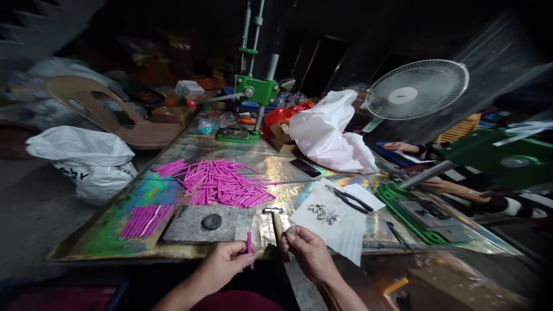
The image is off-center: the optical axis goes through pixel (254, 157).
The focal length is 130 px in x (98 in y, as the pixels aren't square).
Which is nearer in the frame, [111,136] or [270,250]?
[270,250]

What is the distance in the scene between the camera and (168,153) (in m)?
0.619

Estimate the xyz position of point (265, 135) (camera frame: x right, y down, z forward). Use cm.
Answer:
(6.9, -18.0, 84.0)

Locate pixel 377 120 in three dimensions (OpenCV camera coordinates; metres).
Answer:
(1.081, -0.426, 1.177)

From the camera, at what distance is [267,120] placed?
0.763m

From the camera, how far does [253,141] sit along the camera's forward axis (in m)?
0.798

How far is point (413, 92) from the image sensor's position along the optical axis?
819mm

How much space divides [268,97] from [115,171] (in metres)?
0.892

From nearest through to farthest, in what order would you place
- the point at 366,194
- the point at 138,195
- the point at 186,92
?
1. the point at 138,195
2. the point at 366,194
3. the point at 186,92

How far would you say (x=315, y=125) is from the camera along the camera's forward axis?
1.762ft

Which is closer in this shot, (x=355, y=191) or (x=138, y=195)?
(x=138, y=195)

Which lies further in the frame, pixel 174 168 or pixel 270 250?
pixel 174 168

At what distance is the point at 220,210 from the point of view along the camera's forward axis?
0.353 meters

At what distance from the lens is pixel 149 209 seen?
0.384 meters

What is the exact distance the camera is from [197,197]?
438 mm

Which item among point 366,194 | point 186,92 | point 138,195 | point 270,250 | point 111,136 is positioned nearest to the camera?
point 270,250

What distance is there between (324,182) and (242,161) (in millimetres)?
375

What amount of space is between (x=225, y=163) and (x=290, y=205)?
344 millimetres

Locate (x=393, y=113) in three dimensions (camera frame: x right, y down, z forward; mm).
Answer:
(1048, -440, 1012)

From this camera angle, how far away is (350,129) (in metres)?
2.154

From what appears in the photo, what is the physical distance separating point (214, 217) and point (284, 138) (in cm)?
56.6

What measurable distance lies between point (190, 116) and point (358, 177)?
141.2cm

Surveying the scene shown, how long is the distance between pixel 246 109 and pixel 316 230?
3.351 ft
